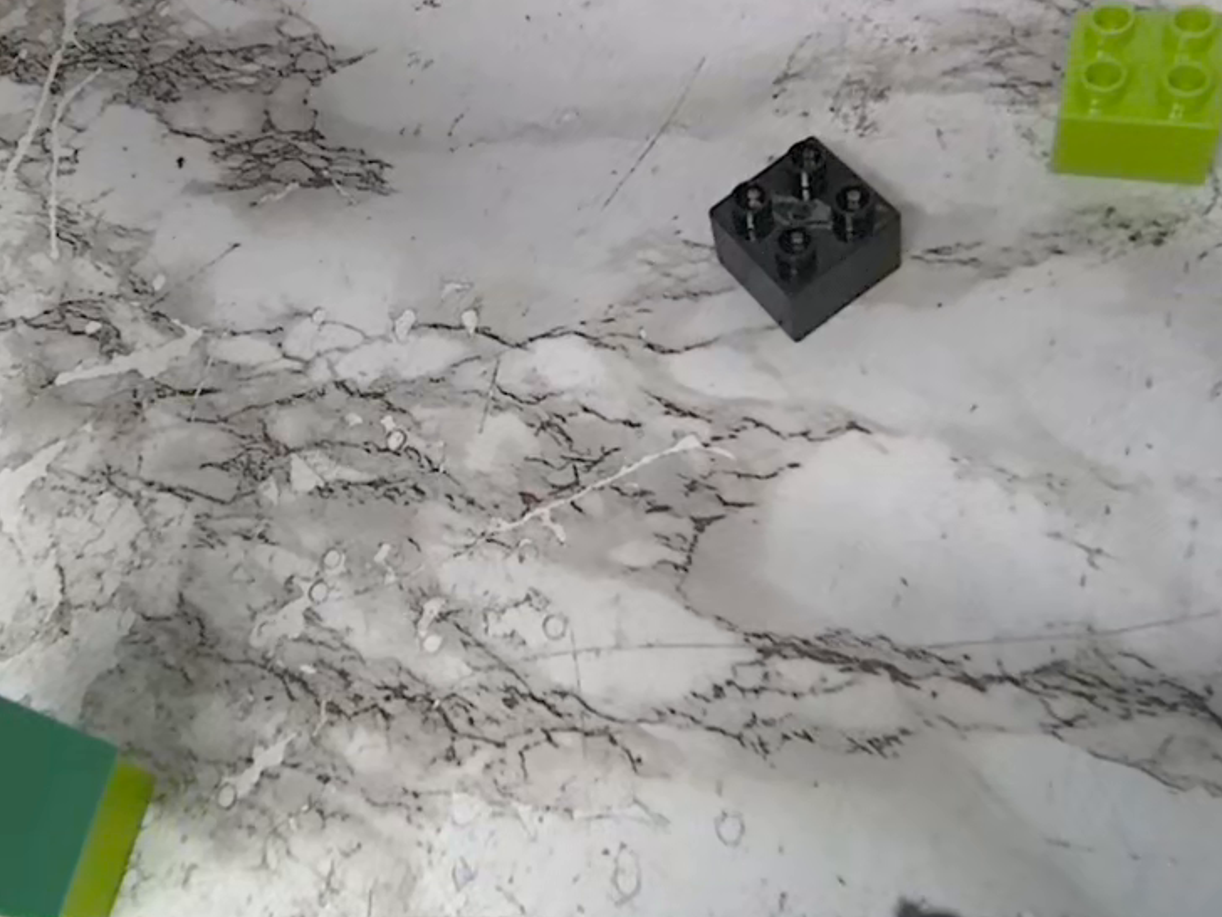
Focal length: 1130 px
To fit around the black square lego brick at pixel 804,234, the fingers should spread 3.6cm.
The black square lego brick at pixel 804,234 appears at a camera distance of 25.9cm.
